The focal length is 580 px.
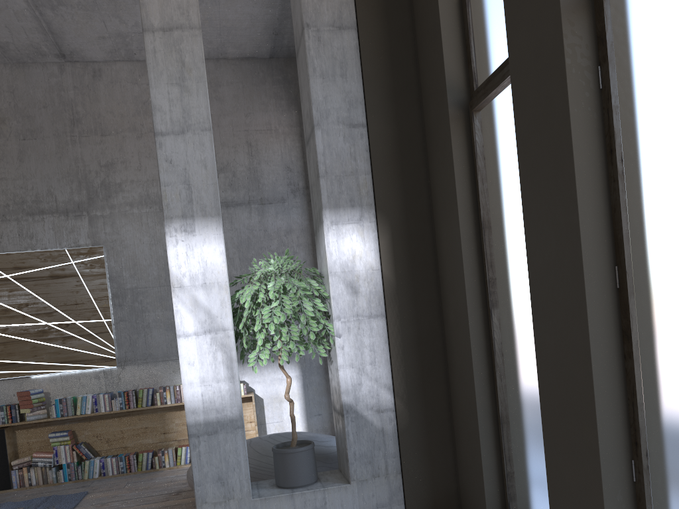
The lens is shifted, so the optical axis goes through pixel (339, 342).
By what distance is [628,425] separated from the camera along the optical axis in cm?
272

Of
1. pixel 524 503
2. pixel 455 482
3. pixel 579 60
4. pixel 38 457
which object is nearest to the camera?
pixel 579 60

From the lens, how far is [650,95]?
7.93 feet

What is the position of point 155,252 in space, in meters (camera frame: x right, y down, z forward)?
(-2.34, -1.13, 7.39)

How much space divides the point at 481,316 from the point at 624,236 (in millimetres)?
1472

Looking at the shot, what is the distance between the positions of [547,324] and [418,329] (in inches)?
60.4

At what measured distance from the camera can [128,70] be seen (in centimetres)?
730

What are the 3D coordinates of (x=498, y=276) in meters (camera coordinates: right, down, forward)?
(1.08, -0.45, 3.94)

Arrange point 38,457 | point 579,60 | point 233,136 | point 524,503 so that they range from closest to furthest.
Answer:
1. point 579,60
2. point 524,503
3. point 38,457
4. point 233,136

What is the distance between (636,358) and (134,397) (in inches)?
234

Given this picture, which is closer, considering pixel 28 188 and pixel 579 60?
pixel 579 60

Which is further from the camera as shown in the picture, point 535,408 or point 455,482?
point 455,482

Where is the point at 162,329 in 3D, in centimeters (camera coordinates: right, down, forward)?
(-226, -17, 742)

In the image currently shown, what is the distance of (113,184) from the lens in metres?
7.29

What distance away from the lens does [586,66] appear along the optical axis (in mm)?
2652

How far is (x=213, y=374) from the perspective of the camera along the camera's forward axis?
4216 millimetres

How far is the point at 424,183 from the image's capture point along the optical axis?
447 centimetres

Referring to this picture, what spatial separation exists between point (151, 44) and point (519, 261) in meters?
2.96

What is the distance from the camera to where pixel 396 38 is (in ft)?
14.5

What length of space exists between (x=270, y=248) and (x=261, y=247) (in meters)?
0.11

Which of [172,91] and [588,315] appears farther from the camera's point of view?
[172,91]

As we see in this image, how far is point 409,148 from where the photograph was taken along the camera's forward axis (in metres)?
4.45

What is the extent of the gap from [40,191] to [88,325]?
1724 millimetres
